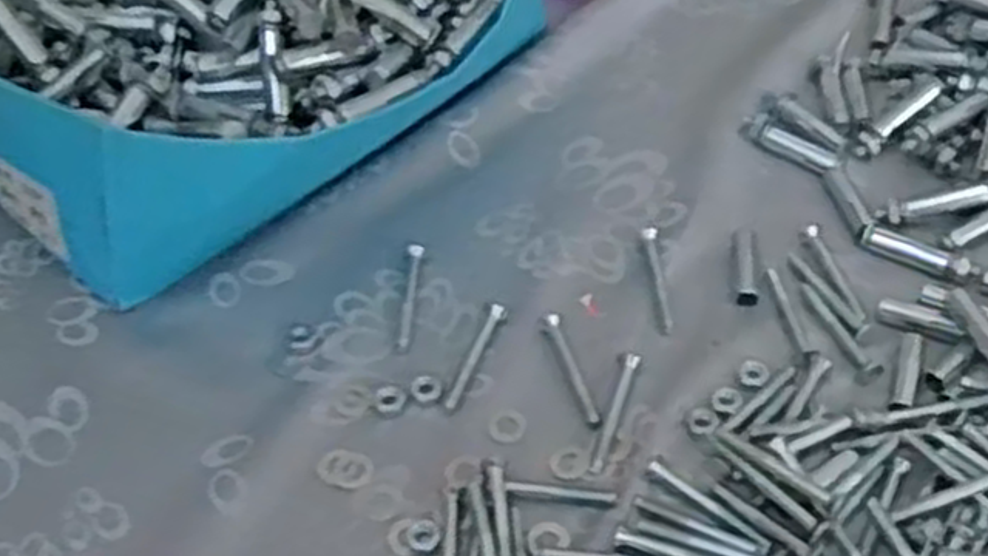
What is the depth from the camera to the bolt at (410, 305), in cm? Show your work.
Edges: (416, 243), (404, 353)
Real size across the line of sight ≈ 5.0 cm
Size in pixels = sqrt((416 - 404)^2 + (353 - 243)^2) = 111 px
Focal length ≈ 1190 px
Depth = focal length * real size / size in pixels = 1190 * 5.0 / 111 = 53.6 cm
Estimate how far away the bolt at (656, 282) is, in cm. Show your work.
Edges: (649, 226), (664, 337)
Real size across the line of sight ≈ 5.1 cm
Size in pixels = sqrt((664 - 649)^2 + (337 - 226)^2) = 112 px
Depth = focal length * real size / size in pixels = 1190 * 5.1 / 112 = 54.2 cm
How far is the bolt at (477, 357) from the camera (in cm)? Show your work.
Edges: (502, 303), (447, 412)
Real size across the line of sight ≈ 5.3 cm
Size in pixels = sqrt((502 - 447)^2 + (412 - 303)^2) = 122 px
Depth = focal length * real size / size in pixels = 1190 * 5.3 / 122 = 51.7 cm
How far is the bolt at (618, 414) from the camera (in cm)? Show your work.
Edges: (635, 352), (593, 475)
Real size across the line of sight ≈ 5.4 cm
Size in pixels = sqrt((635 - 593)^2 + (475 - 352)^2) = 130 px
Depth = focal length * real size / size in pixels = 1190 * 5.4 / 130 = 49.4 cm
